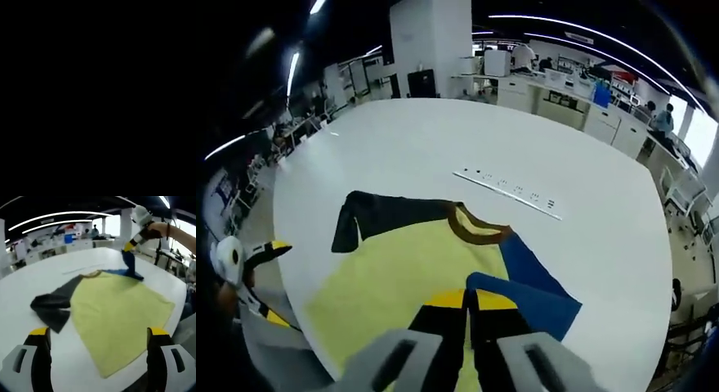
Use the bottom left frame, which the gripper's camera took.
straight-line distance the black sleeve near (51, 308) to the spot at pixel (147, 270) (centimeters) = 61
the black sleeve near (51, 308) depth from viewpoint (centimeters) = 25
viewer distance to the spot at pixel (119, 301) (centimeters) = 29
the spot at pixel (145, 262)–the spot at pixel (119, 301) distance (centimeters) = 60
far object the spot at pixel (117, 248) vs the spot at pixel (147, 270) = spot at pixel (117, 248)
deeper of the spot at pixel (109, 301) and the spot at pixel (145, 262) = spot at pixel (145, 262)
